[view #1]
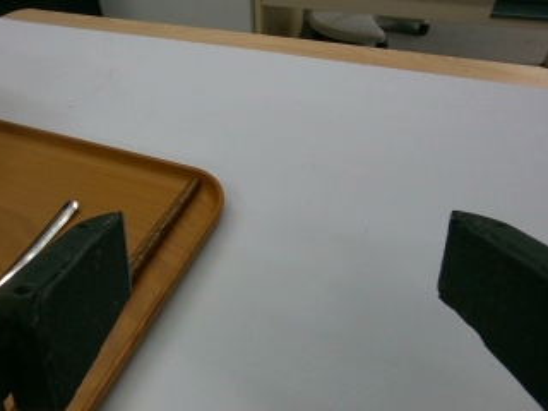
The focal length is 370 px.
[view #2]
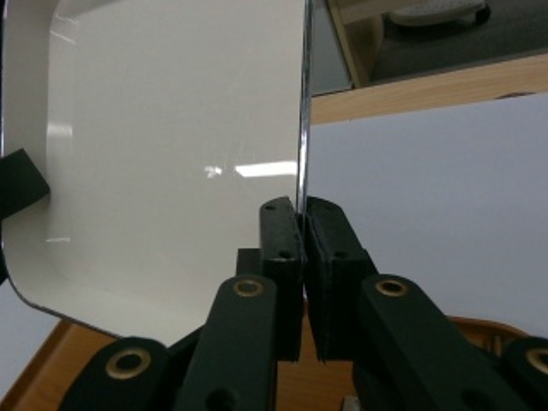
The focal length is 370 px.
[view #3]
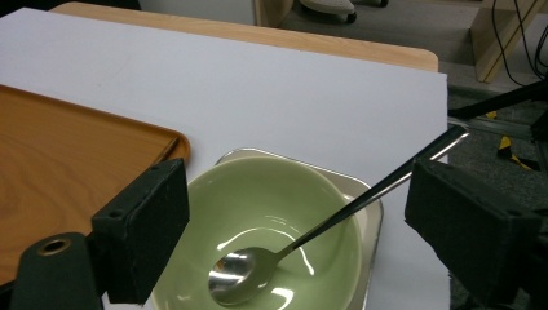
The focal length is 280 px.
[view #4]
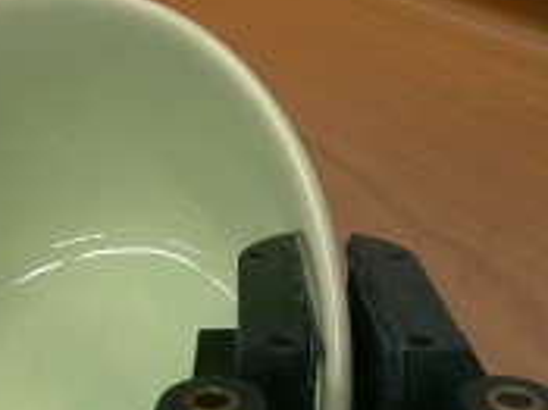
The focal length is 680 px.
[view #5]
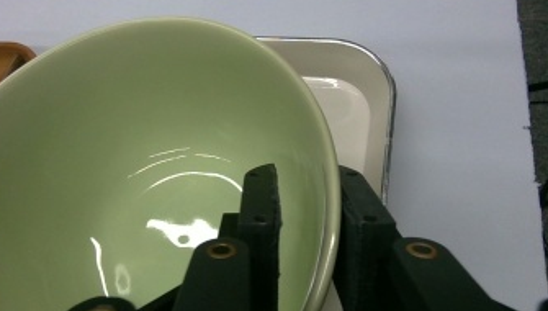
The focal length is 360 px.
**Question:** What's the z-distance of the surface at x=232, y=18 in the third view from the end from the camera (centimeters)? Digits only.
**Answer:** 152.4

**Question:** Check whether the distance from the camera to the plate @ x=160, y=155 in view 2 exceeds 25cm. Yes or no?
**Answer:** no

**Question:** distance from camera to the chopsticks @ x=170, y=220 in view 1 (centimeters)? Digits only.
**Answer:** 22.4

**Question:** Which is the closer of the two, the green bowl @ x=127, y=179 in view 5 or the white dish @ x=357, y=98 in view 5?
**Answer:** green bowl

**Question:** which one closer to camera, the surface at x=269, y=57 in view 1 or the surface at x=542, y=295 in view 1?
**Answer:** surface at x=542, y=295 in view 1

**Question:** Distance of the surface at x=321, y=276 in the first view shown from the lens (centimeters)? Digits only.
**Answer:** 20.4

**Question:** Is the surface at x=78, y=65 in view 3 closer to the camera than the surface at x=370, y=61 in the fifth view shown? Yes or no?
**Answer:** no

